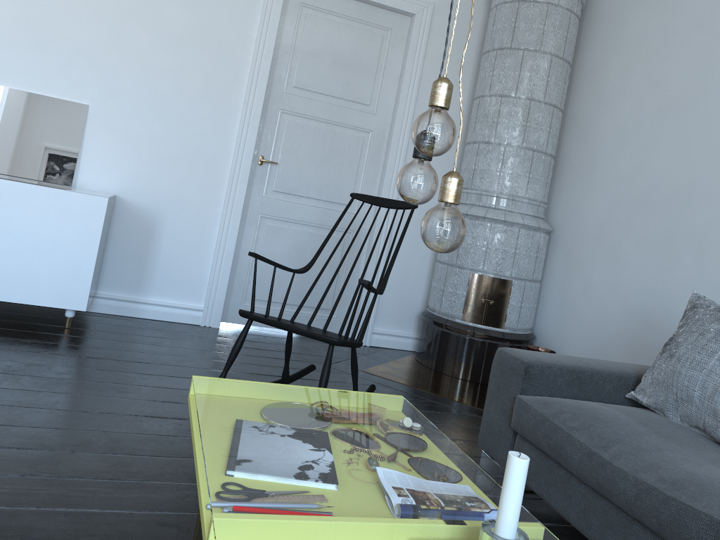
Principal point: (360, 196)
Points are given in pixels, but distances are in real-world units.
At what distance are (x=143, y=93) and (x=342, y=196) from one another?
146 cm

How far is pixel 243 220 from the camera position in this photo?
412 centimetres

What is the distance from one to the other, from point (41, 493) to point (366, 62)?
3320 mm

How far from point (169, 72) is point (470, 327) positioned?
248 cm

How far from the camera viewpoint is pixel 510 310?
3889 millimetres

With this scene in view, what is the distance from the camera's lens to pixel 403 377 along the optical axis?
3634mm

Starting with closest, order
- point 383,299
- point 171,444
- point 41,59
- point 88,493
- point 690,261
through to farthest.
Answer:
1. point 88,493
2. point 171,444
3. point 690,261
4. point 41,59
5. point 383,299

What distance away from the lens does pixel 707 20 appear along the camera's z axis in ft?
10.7

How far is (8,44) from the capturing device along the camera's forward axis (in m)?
3.62

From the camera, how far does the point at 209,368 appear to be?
122 inches

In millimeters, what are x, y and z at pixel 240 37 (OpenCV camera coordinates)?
(-775, -1031, 4025)

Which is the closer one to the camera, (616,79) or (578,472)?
(578,472)

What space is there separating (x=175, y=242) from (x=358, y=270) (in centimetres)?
126

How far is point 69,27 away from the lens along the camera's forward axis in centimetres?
372

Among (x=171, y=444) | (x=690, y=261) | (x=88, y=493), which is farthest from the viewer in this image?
(x=690, y=261)

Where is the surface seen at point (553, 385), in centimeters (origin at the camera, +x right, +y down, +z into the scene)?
(72, 70, 229)

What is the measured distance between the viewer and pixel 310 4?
421cm

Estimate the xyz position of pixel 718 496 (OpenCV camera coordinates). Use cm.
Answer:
(88, 74, 152)

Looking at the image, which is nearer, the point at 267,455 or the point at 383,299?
the point at 383,299

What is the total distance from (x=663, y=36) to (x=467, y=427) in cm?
243

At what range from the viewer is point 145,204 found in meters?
3.88

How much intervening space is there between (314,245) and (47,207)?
1707 millimetres

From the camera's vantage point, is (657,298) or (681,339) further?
(657,298)
